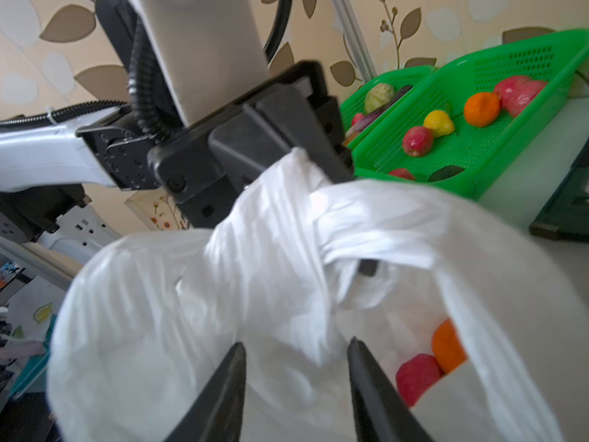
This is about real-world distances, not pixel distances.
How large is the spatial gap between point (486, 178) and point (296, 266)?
1.373ft

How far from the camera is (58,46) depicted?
0.517 meters

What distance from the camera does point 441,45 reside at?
569mm

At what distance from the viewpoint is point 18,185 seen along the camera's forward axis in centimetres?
26.5

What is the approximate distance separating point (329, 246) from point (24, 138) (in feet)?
0.991

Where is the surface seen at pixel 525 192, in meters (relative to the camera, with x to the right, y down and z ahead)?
(0.342, -0.040, 0.359)

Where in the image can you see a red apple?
(416, 376)

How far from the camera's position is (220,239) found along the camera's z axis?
8.4 centimetres

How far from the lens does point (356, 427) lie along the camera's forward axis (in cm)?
7.5

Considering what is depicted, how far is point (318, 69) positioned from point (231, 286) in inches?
4.44

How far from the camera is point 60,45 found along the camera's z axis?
517 millimetres

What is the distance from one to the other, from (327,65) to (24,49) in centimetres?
70.8

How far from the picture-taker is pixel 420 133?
0.508 meters

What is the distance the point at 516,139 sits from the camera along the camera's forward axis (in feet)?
1.212

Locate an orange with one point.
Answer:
(447, 347)

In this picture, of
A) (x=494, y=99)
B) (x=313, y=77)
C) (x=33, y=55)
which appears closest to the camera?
(x=313, y=77)

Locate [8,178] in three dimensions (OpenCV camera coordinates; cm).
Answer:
(-29.2, -4.1, 25.7)

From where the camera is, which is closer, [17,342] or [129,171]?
[129,171]

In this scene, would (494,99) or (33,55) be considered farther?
(33,55)
